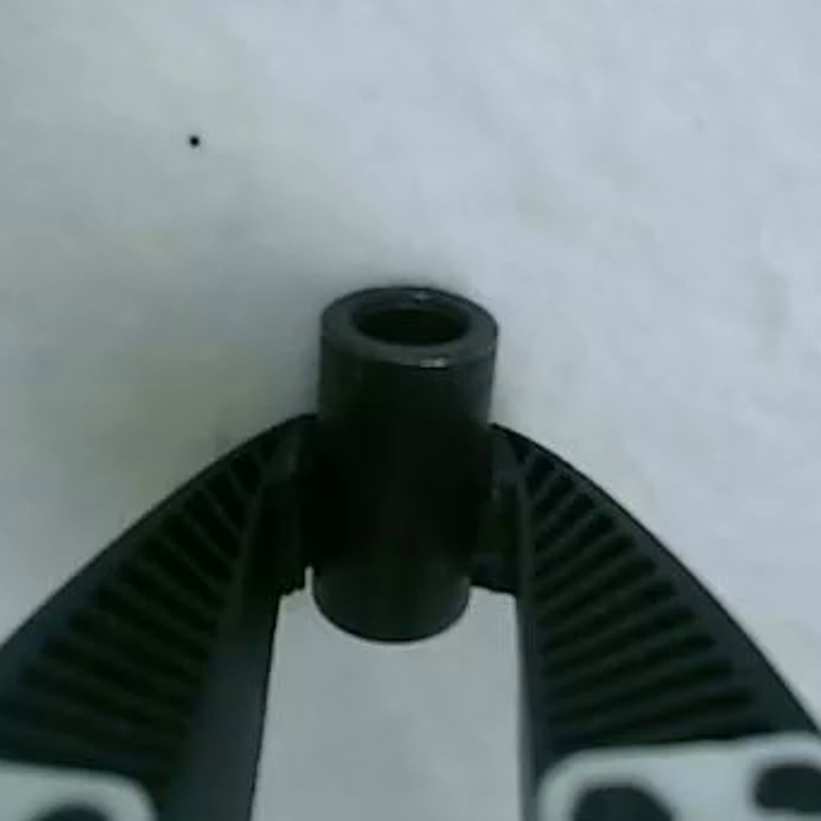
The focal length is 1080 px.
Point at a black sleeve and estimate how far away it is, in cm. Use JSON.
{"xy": [404, 378], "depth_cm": 12.3}
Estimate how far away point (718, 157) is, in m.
0.141
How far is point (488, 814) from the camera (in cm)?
18.5
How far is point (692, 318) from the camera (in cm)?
15.0
